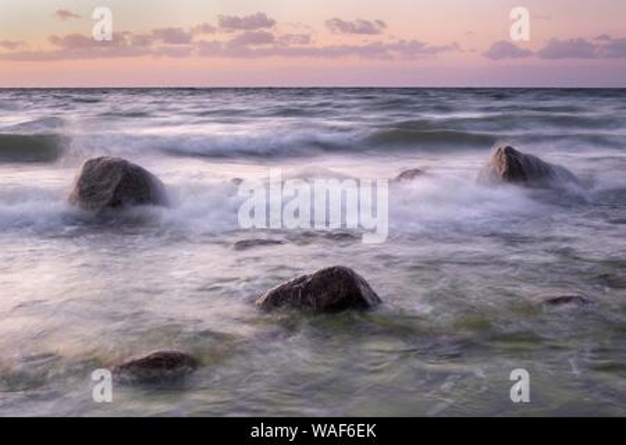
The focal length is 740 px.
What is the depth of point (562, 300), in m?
4.613
